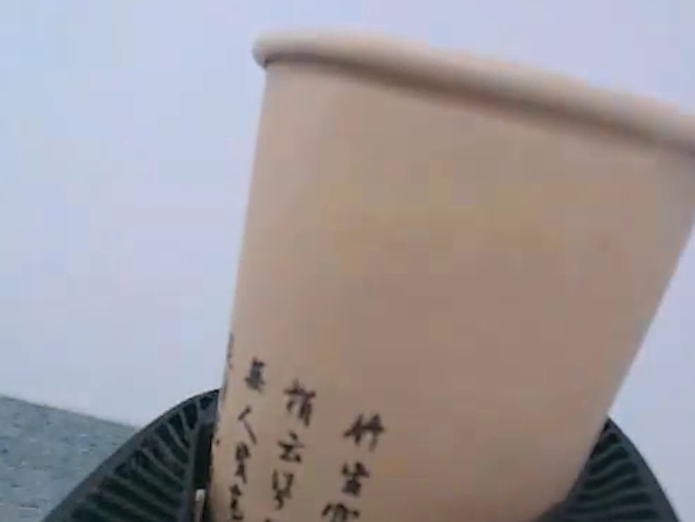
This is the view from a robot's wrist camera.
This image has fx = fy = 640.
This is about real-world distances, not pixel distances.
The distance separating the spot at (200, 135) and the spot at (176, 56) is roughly 4.3 centimeters.
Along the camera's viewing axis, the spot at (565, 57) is 35.8 centimeters out.
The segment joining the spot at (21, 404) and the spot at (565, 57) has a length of 38.1 centimeters.
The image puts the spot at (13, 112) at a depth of 34.3 centimeters.
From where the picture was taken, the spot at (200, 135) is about 35.4 centimeters away.
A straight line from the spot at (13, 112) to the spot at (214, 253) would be 13.3 centimeters long.
